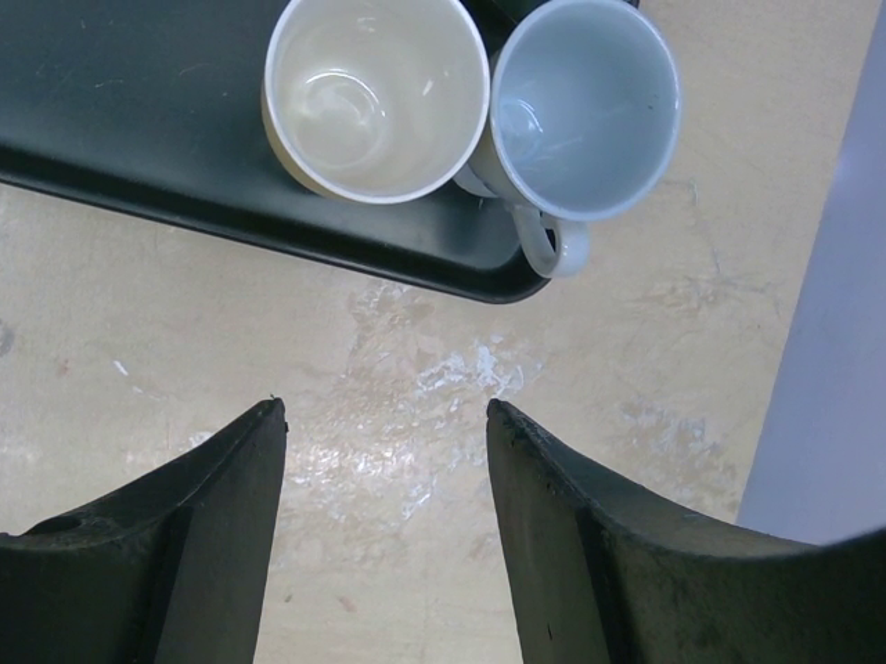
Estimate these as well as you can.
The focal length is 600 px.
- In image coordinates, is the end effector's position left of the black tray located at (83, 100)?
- no
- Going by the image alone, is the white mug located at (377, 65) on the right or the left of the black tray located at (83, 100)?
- right
